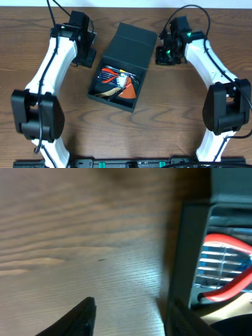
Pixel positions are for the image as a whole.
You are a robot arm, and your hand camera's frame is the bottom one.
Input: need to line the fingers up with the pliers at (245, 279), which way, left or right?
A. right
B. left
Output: A
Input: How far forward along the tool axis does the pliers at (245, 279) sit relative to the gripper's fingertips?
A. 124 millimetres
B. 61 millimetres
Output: B
